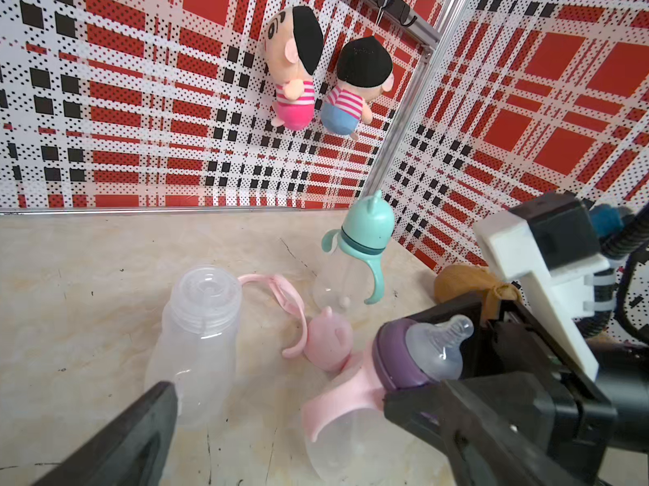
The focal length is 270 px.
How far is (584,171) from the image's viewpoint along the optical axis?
0.569 metres

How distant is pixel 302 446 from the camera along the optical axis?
26.9cm

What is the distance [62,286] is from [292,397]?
0.974ft

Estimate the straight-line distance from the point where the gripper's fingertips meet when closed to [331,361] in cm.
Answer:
27.3

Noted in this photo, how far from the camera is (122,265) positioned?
0.357 metres

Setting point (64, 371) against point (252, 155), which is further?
point (252, 155)

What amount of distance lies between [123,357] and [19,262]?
19.1 cm

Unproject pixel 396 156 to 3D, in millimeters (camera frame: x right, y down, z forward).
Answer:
(219, -249, 861)

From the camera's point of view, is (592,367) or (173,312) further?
(173,312)

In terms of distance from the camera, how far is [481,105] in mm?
691

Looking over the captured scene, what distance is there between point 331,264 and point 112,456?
14.61 inches

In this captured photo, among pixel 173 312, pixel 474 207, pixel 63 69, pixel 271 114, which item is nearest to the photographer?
pixel 173 312

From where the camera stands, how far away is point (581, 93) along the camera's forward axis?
56.8 centimetres

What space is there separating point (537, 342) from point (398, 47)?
71.5cm

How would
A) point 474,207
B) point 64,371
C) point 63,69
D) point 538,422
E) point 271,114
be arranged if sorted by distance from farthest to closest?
point 474,207 → point 271,114 → point 63,69 → point 64,371 → point 538,422

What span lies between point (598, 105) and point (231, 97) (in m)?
0.694

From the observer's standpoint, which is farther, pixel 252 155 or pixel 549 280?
pixel 252 155

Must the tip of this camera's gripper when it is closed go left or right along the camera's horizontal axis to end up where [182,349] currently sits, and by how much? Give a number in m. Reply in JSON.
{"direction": "left", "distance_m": 0.102}

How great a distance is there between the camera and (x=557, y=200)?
0.497ft

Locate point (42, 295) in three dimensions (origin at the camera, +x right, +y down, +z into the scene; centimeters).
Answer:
(-31.8, 5.5, 28.6)

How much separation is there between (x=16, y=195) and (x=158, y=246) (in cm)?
23.4

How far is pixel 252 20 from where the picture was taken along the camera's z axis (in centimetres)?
45.6

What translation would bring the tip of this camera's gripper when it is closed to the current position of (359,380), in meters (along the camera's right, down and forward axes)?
(0.031, 0.041, 0.101)

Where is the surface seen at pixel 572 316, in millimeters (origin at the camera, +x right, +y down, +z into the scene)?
(133, 37, 158)

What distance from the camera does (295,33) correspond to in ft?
1.348

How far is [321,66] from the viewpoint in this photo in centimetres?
58.6

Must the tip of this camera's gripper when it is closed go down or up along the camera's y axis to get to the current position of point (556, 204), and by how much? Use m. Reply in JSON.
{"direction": "up", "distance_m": 0.068}
